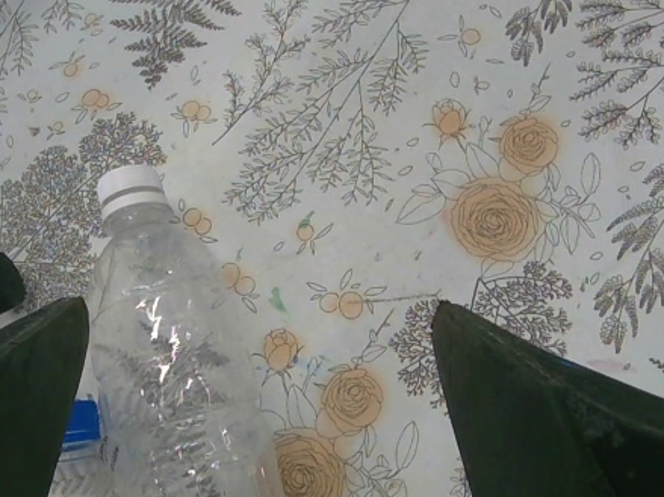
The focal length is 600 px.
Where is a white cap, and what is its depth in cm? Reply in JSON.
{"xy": [132, 185], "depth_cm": 26.3}
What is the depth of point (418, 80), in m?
0.30
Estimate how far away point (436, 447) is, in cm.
25.4
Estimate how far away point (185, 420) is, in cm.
27.4
